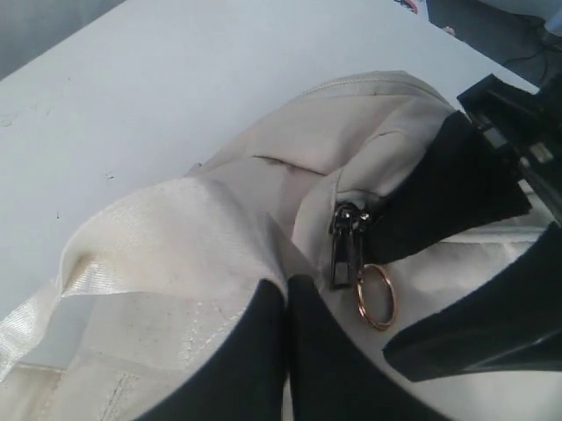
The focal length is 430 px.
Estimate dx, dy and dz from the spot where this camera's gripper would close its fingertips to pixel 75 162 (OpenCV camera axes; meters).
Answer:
(-0.184, -0.057, 0.268)

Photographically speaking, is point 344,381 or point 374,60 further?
point 374,60

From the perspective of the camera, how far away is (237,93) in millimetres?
476

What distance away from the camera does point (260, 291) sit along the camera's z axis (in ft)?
0.34

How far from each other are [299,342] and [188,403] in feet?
0.09

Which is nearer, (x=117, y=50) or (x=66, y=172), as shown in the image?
(x=66, y=172)

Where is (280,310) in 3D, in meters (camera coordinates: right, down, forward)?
(0.000, 0.026, 0.094)

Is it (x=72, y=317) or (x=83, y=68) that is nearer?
(x=72, y=317)

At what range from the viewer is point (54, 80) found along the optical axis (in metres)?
0.43

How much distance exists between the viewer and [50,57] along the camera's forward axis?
0.45 meters

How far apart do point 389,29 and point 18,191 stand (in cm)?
49.3

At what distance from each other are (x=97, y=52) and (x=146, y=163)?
15.4 cm

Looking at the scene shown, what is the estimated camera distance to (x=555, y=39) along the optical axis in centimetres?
153.3

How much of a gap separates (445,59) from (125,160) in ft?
1.45

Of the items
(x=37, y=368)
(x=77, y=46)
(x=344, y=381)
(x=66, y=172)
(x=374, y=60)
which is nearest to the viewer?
(x=344, y=381)

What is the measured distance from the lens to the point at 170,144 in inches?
16.54

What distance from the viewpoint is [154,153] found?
0.41 metres

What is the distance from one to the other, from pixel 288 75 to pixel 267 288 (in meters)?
0.43

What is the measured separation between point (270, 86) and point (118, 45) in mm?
171

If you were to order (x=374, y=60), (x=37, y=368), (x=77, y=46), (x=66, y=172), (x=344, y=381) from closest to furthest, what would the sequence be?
(x=344, y=381), (x=37, y=368), (x=66, y=172), (x=77, y=46), (x=374, y=60)

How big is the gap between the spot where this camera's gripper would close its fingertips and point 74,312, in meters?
0.25

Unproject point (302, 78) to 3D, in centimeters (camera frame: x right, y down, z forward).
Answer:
(2.7, -13.3, 51.1)

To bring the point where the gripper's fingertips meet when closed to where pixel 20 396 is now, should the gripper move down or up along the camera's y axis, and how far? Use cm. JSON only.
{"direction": "down", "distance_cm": 9.7}

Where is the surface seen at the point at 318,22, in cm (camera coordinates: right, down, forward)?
(5.1, -22.4, 57.7)

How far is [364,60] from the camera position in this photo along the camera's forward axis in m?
0.55

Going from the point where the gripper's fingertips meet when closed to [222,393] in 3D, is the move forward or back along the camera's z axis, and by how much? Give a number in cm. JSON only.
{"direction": "back", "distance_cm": 5.4}

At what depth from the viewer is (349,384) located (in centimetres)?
6.8
